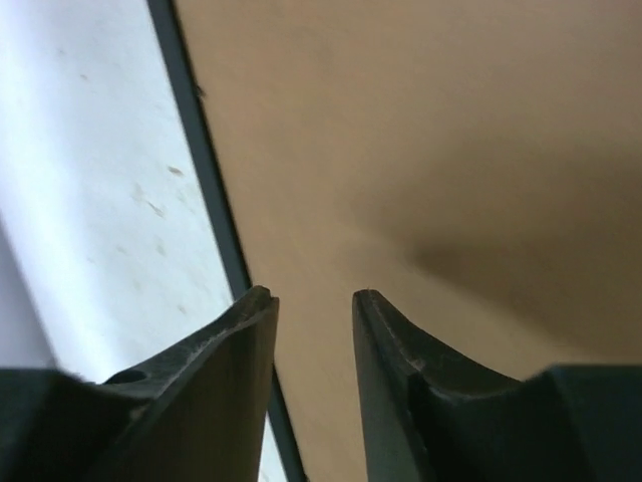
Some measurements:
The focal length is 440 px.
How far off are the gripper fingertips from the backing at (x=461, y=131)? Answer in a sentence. The gap between the jaw tips and the backing at (x=461, y=131) is about 2.9 inches.
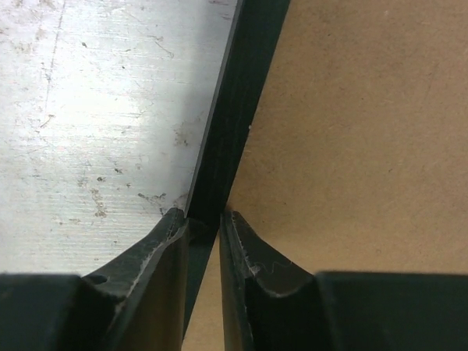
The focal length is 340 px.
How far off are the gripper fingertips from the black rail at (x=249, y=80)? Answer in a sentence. The gap between the jaw tips and the black rail at (x=249, y=80) is about 2.4 inches.
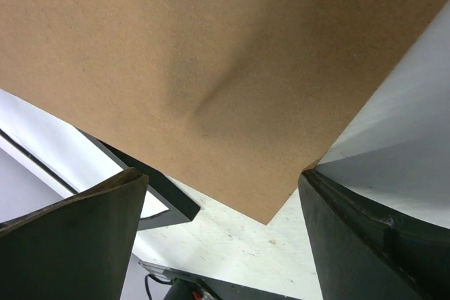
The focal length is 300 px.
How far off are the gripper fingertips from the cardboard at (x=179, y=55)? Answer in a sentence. The gap between the jaw tips and the cardboard at (x=179, y=55) is about 2.4 inches.
